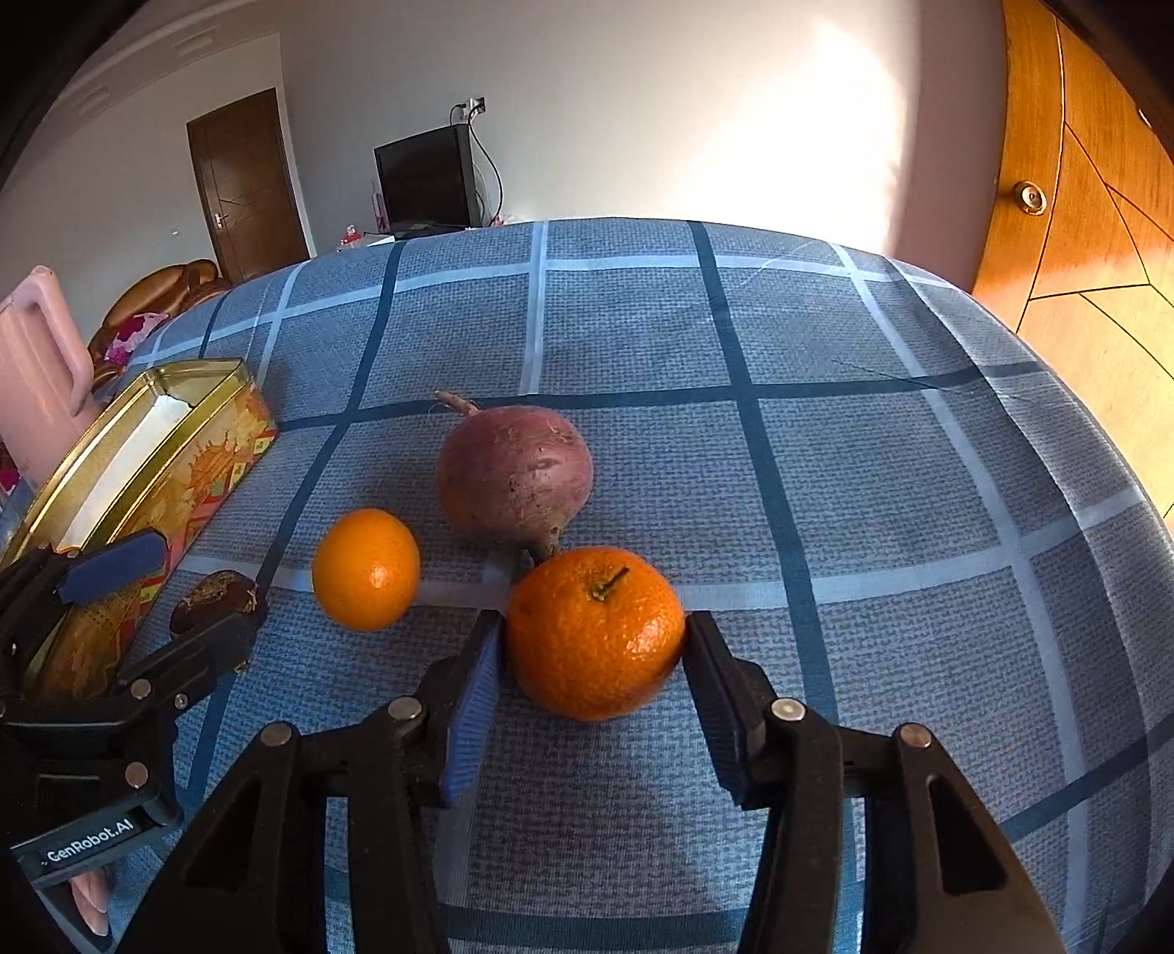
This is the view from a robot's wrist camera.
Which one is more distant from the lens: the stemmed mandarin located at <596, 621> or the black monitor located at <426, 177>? the black monitor
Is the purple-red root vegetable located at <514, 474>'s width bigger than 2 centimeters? yes
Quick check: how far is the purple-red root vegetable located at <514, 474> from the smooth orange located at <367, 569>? roughly 5.3 centimeters
